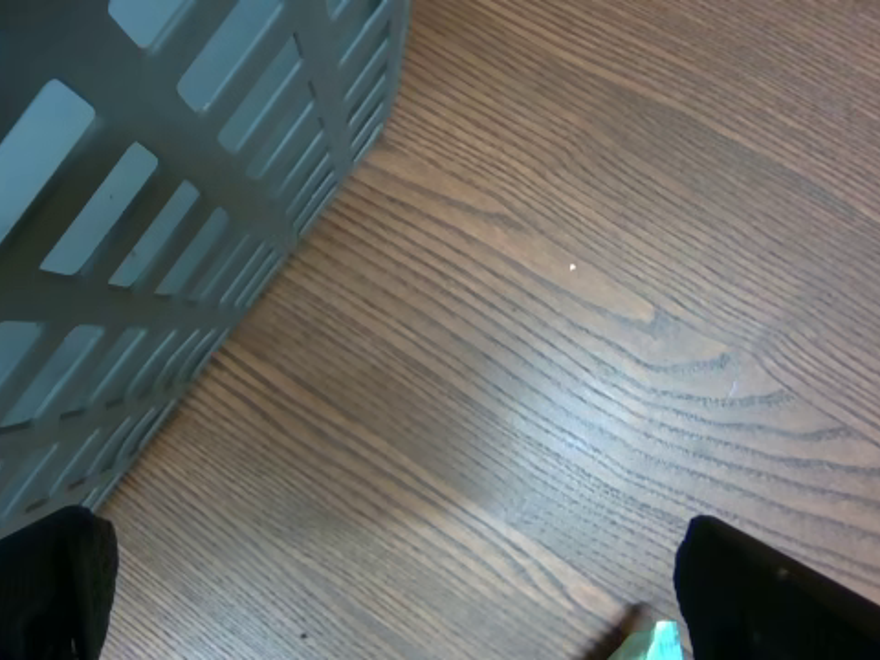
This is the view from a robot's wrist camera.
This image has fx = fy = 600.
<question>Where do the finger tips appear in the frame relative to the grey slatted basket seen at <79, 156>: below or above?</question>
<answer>below</answer>
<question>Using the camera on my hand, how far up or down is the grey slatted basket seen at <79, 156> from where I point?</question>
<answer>2.1 inches up</answer>
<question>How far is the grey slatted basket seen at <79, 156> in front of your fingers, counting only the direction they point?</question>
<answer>1.3 inches</answer>
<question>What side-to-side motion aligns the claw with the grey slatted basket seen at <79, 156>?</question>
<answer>2.1 inches left</answer>
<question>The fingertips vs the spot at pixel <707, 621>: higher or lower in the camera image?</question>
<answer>higher</answer>
